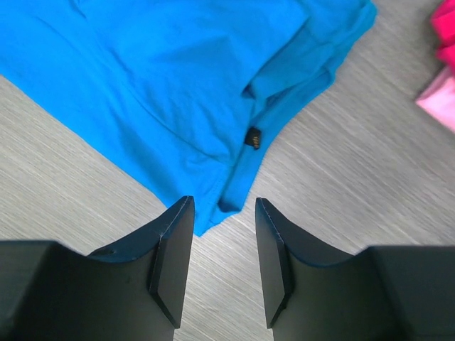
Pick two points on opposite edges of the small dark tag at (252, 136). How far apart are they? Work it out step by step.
Actual size ≈ 1.6 cm
Endpoints: (251, 146), (254, 127)
Apparent size = sqrt((254 - 251)^2 + (146 - 127)^2) = 19 px
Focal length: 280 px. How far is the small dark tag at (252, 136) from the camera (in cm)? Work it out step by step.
Depth = focal length * actual size / apparent size = 280 * 1.6 / 19 = 23.6 cm
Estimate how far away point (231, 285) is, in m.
0.296
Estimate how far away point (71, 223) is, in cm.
28.7
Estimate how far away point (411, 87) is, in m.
0.243
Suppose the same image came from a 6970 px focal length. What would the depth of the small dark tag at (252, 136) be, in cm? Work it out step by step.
Depth = focal length * actual size / apparent size = 6970 * 1.6 / 19 = 586.9 cm
